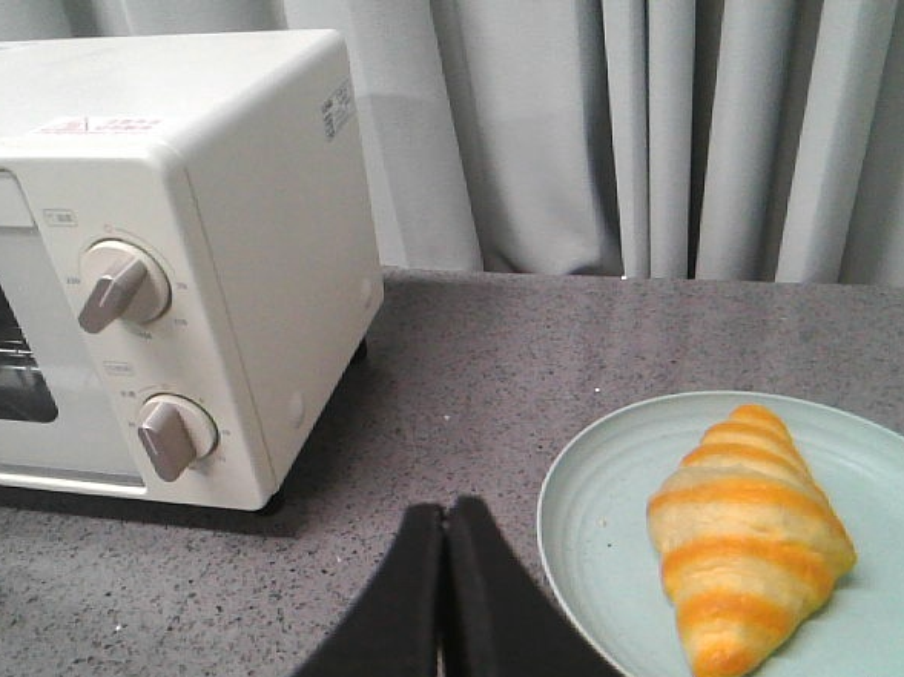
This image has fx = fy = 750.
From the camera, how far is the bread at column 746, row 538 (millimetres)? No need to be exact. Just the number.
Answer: 304
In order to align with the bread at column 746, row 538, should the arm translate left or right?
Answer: right
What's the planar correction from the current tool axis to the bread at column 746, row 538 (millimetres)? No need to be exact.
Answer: 120 to the right / 106 down
